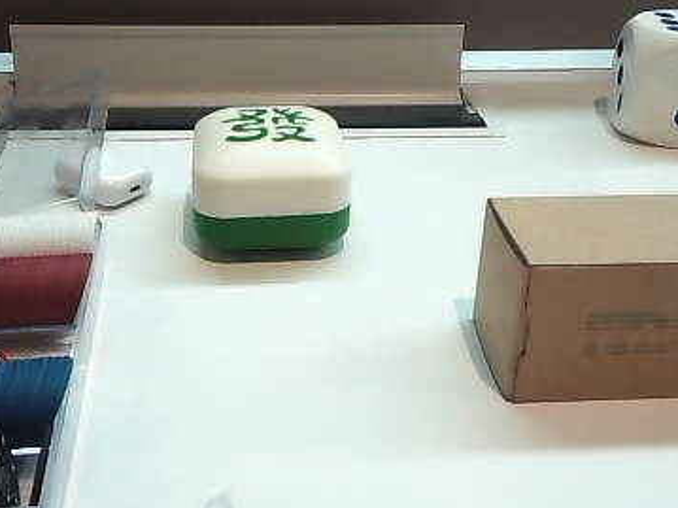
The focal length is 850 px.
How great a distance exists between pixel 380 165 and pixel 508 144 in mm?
103

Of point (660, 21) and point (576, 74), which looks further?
point (576, 74)

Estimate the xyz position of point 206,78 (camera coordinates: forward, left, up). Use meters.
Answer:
(0.698, 0.109, 0.145)

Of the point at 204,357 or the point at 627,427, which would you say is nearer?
the point at 627,427

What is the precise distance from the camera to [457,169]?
1.918 feet

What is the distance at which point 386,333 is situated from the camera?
413mm

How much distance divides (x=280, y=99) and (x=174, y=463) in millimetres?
424

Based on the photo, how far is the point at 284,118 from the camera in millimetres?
488

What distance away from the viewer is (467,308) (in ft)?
1.421

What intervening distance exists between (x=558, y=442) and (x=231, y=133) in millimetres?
234

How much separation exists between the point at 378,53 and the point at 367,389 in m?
0.397

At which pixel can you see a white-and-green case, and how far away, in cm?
(274, 180), 44.3 cm

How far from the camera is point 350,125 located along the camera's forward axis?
25.66 inches

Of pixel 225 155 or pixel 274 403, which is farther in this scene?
pixel 225 155

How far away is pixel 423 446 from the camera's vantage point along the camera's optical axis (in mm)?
347

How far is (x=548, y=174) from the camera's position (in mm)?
579

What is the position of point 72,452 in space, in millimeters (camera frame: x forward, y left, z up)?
(338, 105, -78)

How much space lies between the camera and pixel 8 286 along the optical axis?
0.378m
